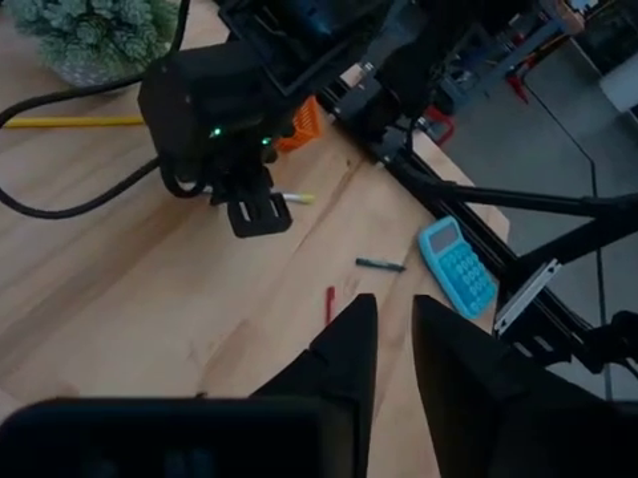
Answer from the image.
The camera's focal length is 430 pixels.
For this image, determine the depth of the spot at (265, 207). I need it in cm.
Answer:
40.8 cm
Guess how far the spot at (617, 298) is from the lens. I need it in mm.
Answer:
3148 mm
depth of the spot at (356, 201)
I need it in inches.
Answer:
24.9 in
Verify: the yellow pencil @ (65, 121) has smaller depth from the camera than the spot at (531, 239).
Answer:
yes
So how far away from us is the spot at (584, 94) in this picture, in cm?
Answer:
509.8 cm
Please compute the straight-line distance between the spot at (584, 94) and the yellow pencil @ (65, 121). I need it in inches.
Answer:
240.7 in
